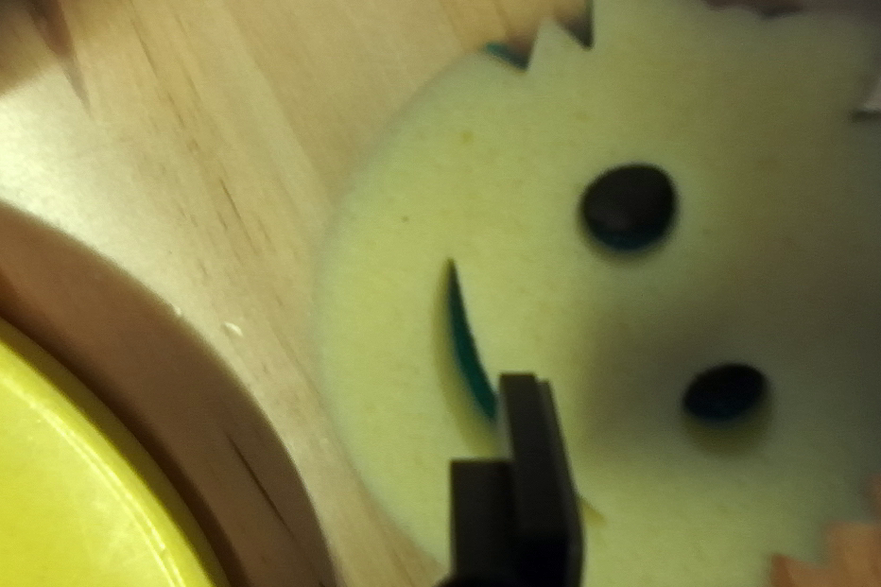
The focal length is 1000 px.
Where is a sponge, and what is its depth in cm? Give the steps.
Location: (641, 287)
Opposite edges: (506, 63), (799, 557)
Size in pixels = √((799 - 506)² + (557 - 63)²) = 574 px
Physical size ≈ 10.1 cm
Depth = focal length · physical size / size in pixels = 1000 · 10.1 / 574 = 17.6 cm
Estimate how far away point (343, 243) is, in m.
0.178
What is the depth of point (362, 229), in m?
0.176
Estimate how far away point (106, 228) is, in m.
0.199
